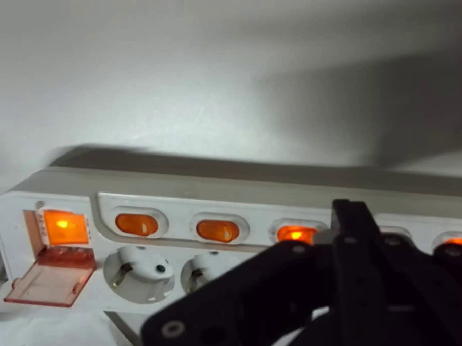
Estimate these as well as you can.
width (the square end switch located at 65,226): 2.3 centimetres
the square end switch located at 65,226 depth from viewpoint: 19.7 centimetres
